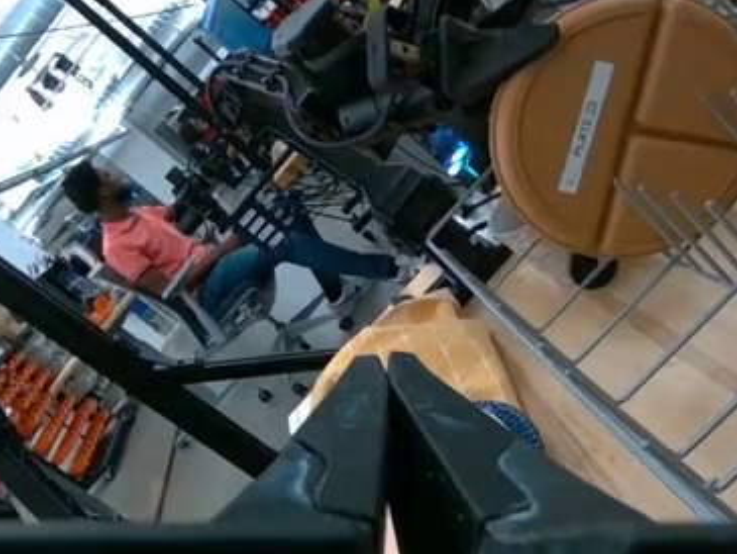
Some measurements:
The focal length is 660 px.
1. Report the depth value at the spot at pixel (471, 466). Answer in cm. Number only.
6.9
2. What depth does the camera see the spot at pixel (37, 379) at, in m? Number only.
4.362
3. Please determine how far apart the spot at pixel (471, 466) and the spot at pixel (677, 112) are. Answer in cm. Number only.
40.8
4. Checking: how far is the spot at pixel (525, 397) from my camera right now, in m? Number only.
0.582
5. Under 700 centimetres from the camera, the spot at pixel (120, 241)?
Yep.
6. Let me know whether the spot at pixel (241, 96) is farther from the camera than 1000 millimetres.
Nope.
